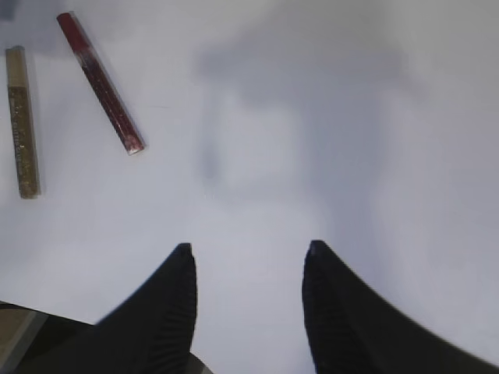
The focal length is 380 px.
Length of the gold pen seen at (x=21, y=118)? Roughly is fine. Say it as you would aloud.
Thirteen centimetres
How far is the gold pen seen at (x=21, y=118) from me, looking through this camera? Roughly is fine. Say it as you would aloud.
Thirty-three centimetres
